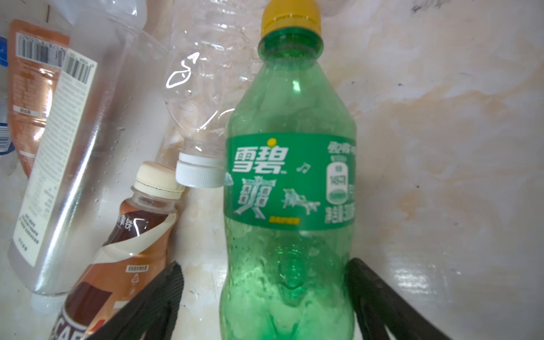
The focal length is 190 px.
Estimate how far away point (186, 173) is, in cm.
11.9
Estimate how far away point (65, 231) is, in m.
0.120
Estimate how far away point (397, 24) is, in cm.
10.9
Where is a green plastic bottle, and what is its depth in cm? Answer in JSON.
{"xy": [289, 176], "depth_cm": 6.7}
